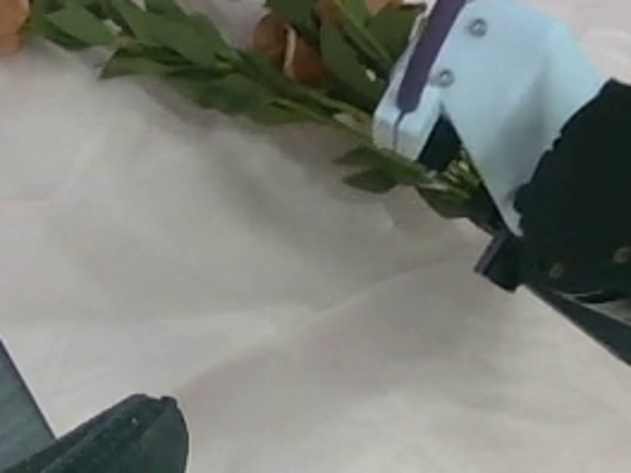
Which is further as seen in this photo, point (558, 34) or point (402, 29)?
point (402, 29)

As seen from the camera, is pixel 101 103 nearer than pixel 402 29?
No

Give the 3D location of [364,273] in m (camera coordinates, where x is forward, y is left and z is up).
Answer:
(0.443, -0.024, -0.018)

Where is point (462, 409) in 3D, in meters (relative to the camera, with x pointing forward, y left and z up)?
(0.436, -0.070, -0.082)

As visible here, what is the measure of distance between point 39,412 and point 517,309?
0.222 m

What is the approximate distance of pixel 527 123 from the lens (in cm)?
27.1

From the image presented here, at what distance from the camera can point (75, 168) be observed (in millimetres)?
422

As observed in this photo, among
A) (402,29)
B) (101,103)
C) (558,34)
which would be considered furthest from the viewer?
(101,103)

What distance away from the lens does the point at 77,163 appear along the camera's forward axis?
1.387ft

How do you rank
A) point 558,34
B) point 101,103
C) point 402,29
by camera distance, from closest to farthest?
point 558,34, point 402,29, point 101,103

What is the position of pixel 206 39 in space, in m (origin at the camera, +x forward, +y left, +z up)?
(0.414, 0.044, 0.083)

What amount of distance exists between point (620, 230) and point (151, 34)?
0.835ft

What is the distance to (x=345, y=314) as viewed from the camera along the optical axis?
0.435 metres

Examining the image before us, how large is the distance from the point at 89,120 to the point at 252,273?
0.096 m

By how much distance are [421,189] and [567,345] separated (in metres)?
0.110

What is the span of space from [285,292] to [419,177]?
79 mm

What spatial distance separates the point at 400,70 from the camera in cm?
30.5

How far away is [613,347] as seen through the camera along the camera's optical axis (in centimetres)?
35.5

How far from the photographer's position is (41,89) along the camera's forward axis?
1.406 ft

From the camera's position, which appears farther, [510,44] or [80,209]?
[80,209]

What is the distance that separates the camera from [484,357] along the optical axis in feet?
1.463

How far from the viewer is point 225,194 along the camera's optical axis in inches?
17.15

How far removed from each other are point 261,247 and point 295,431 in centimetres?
8.4
